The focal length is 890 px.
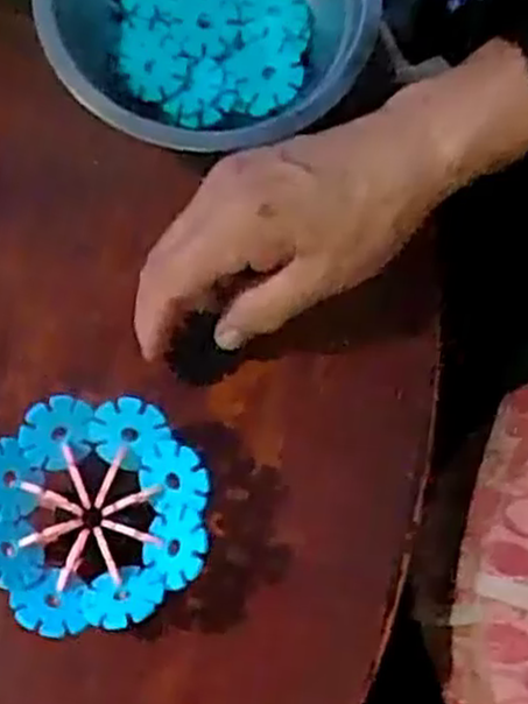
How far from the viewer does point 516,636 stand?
0.328 meters

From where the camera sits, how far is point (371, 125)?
359 mm

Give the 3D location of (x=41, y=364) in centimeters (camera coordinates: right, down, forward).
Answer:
(-10.0, 0.6, 38.9)

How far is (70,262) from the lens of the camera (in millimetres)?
406

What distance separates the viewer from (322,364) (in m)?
0.392

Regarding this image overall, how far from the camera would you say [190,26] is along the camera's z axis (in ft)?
1.380

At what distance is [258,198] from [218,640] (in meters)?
0.176

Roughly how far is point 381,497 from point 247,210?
0.442 feet

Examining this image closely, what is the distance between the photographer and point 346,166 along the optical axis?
34.3 cm

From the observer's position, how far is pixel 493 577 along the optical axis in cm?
34.0

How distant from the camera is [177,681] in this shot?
0.349 m

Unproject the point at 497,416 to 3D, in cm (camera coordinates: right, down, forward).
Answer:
(10.8, 3.2, 43.4)

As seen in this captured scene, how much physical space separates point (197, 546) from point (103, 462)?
0.178ft

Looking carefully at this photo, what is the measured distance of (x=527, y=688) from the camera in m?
0.318

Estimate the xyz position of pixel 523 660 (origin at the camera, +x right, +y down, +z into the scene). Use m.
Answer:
(0.092, 0.112, 0.324)

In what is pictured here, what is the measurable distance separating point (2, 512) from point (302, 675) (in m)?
0.139

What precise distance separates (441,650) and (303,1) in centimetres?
30.6
